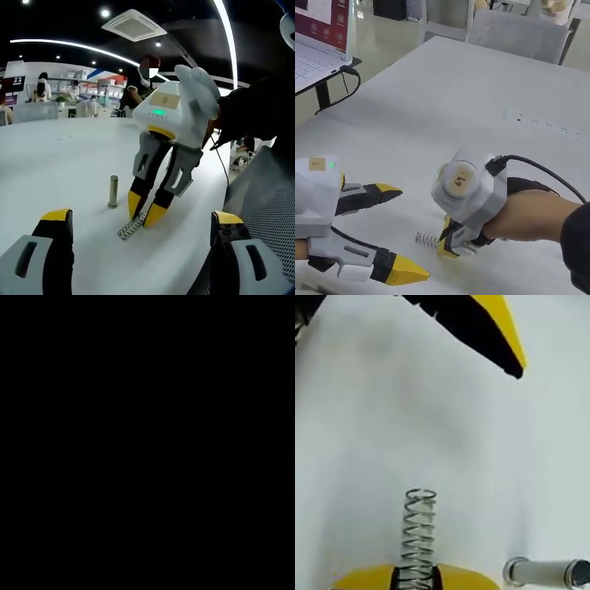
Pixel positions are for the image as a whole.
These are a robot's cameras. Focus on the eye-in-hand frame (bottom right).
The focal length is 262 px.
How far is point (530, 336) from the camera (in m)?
0.189
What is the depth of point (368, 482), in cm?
14.0
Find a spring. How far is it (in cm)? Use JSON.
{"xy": [421, 525], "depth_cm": 12.9}
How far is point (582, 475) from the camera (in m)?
0.141
